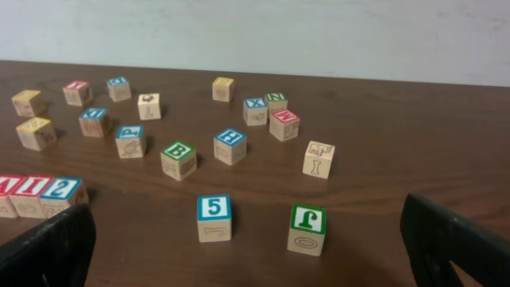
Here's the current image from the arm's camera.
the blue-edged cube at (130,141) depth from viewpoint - 0.368 m
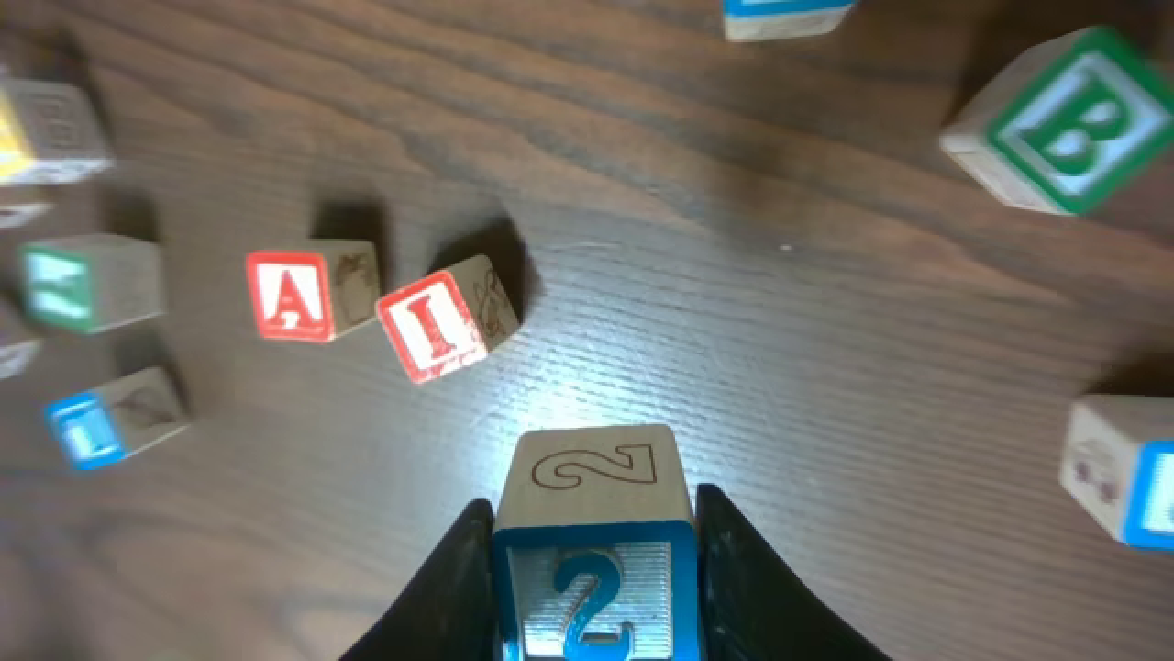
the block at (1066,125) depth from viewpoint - 0.130 m
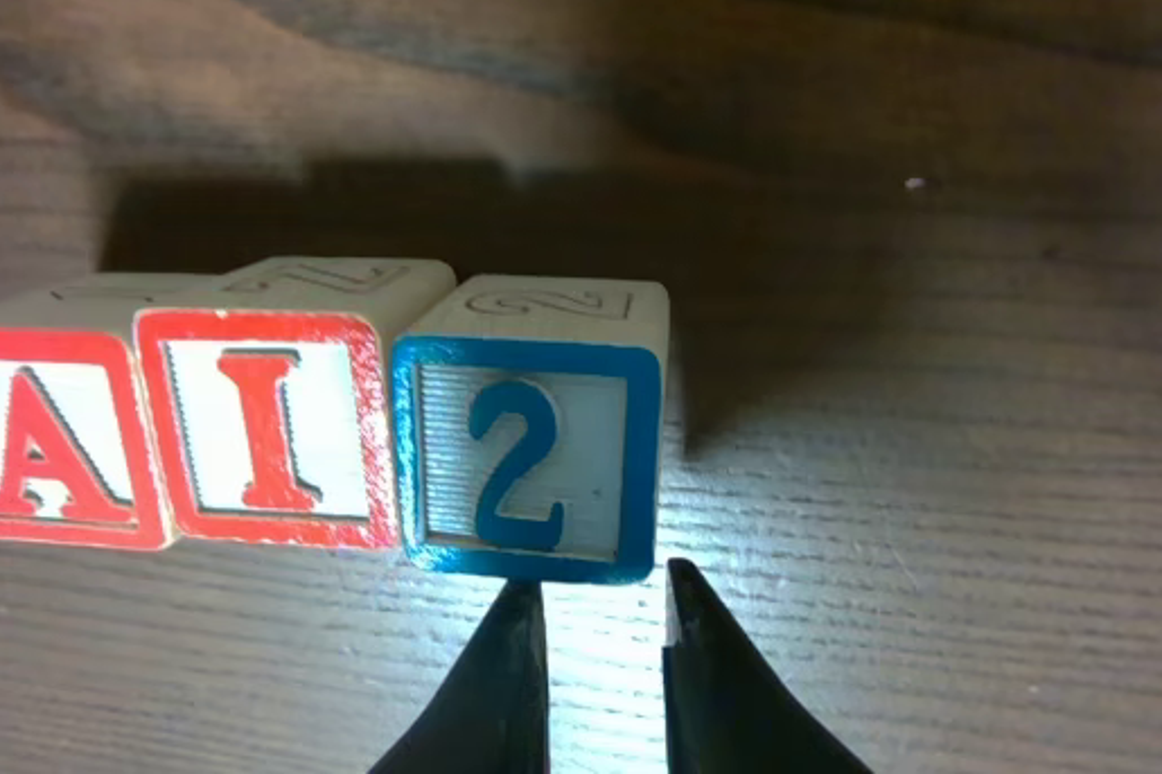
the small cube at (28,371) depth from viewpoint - 0.085 m
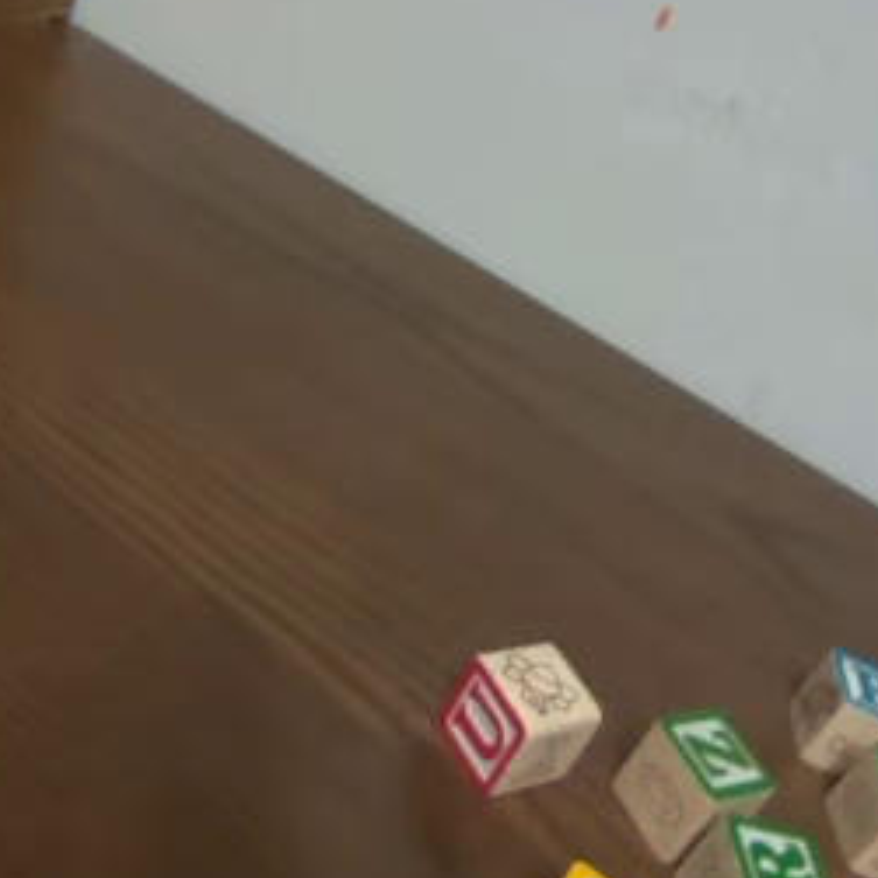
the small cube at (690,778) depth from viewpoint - 0.327 m
